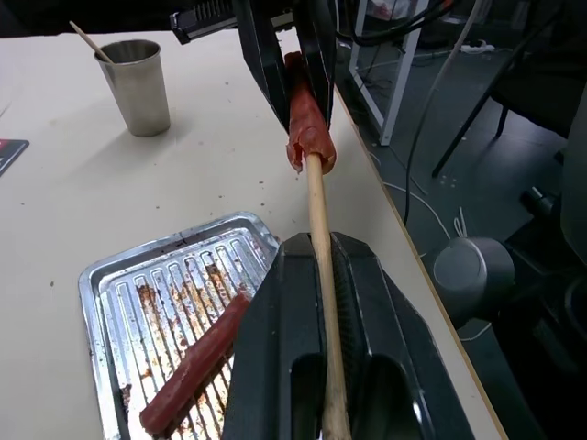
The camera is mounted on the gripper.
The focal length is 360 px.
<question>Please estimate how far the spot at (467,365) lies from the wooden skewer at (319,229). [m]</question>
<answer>About 0.186 m</answer>
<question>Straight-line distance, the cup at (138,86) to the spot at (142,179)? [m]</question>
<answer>About 0.097 m</answer>
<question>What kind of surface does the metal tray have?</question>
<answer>It has raised parallel ridges with brown stains on them.</answer>
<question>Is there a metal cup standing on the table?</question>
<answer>Yes, a metal cup is standing on the table.</answer>
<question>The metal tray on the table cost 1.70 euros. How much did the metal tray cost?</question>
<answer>1.70 euros</answer>
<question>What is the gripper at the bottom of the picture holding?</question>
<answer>It is holding a thin wooden stick.</answer>
